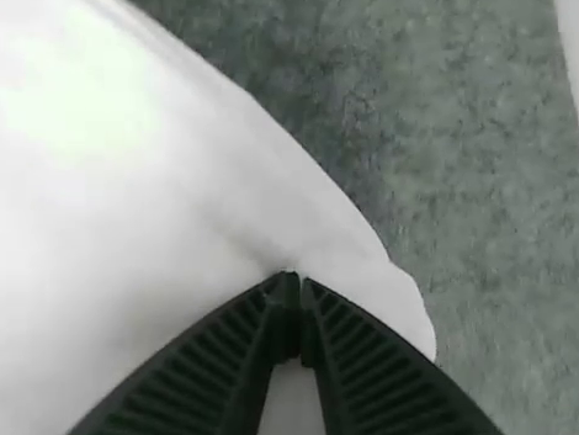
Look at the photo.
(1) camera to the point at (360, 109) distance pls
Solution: roughly 21.5 centimetres
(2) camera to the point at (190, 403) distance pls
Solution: roughly 9.1 centimetres
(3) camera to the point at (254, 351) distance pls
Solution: roughly 10.4 centimetres
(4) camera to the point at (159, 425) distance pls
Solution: roughly 8.6 centimetres
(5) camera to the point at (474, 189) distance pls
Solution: roughly 23.8 centimetres
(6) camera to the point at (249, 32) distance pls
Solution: roughly 19.6 centimetres
